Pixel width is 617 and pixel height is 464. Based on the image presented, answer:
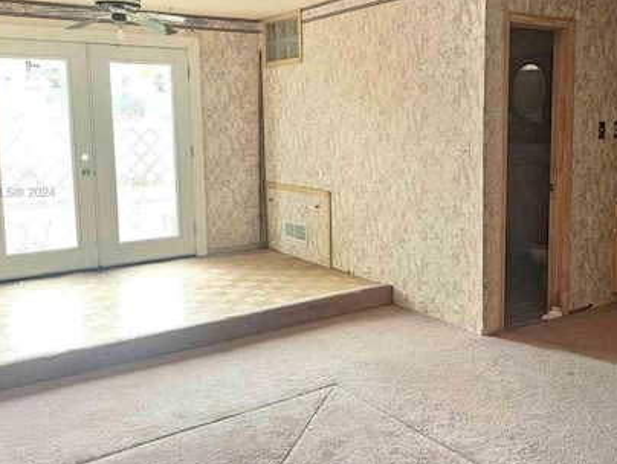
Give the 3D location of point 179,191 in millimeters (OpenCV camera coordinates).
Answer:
(-1223, -392, 6190)

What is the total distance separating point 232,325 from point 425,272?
141 cm

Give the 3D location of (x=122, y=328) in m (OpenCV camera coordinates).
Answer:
(-1.14, 0.60, 4.10)

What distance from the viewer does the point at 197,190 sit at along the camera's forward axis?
20.5 ft

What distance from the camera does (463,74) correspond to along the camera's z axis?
4050mm

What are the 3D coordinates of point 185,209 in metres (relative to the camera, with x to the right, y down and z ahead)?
(-1.17, -0.22, 6.24)

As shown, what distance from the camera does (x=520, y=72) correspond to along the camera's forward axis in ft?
18.0

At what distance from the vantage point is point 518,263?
5.55 meters

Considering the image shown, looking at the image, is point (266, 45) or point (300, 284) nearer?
point (300, 284)

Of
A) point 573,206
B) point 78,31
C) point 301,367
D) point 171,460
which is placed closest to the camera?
point 171,460

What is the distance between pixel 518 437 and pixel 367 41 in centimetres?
317

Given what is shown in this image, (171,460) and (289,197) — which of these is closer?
(171,460)

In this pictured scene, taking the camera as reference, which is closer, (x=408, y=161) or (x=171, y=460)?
(x=171, y=460)

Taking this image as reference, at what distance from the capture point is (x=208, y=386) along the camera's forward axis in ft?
11.5

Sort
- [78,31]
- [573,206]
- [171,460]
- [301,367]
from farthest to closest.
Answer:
[78,31], [573,206], [301,367], [171,460]

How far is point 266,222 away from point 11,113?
2531 millimetres

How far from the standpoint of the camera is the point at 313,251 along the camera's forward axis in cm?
586

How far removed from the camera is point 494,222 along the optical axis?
410cm

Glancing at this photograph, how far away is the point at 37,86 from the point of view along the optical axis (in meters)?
5.44

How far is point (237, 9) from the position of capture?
5722mm

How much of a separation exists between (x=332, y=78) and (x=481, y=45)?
172 cm

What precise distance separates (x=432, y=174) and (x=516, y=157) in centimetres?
141

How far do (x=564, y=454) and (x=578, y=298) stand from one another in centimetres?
219
